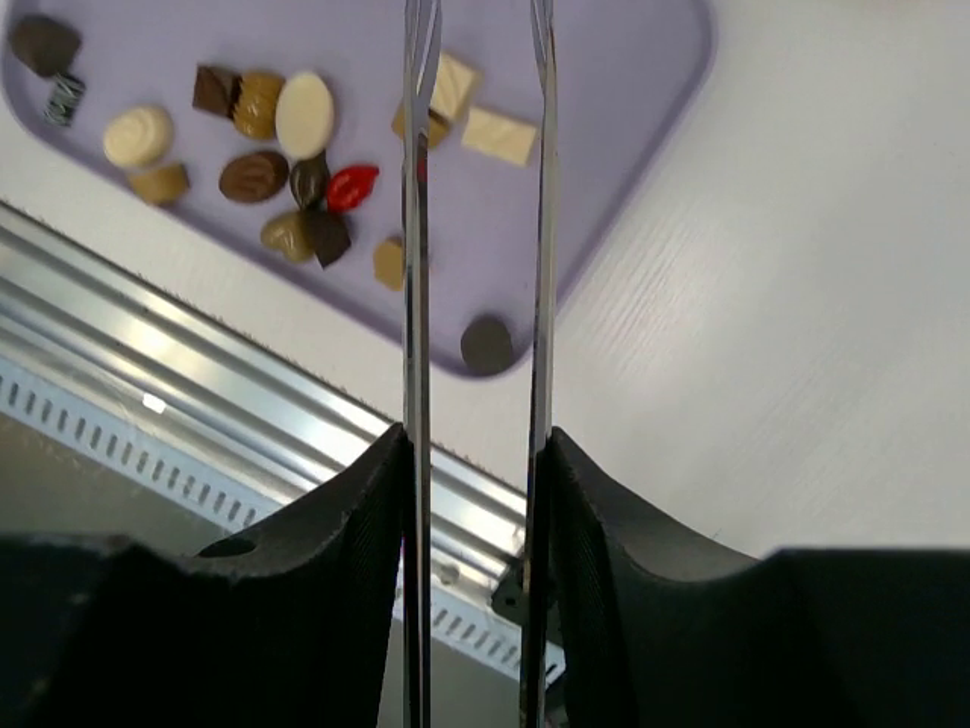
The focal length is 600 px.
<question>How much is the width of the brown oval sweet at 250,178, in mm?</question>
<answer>22 mm.</answer>
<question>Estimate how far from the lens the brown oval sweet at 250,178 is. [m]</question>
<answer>0.297 m.</answer>
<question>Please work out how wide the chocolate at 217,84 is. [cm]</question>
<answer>2.1 cm.</answer>
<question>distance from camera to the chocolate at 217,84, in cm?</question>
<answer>28.3 cm.</answer>
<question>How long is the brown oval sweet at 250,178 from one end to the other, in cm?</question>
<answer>3.4 cm.</answer>
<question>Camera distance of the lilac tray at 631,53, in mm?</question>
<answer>276 mm.</answer>
